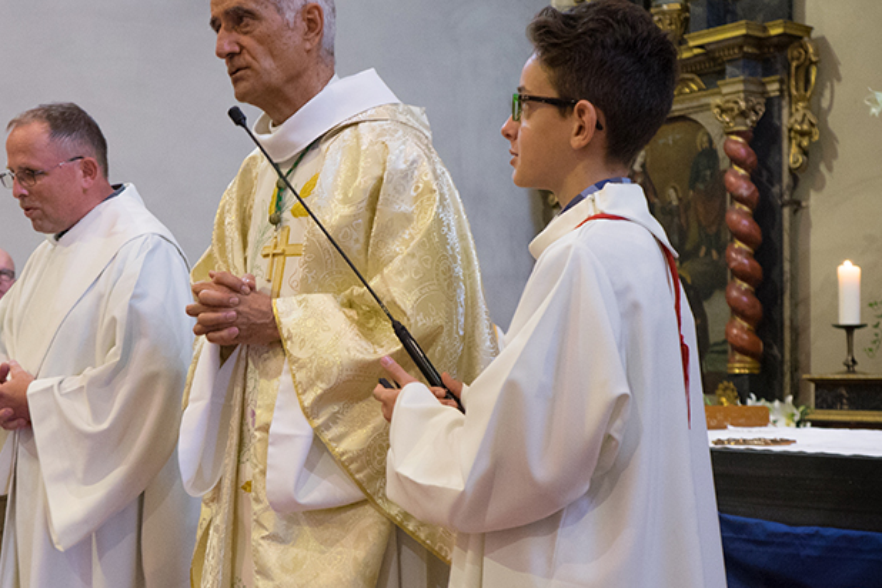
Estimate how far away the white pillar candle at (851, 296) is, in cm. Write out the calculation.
Edges: (850, 260), (849, 325)
Real size ≈ 29.5 cm
Size in the image = √((850 - 849)² + (325 - 260)²) = 65 px
Focal length ≈ 1300 px
Depth = focal length · real size / size in the image = 1300 · 29.5 / 65 = 590.0 cm
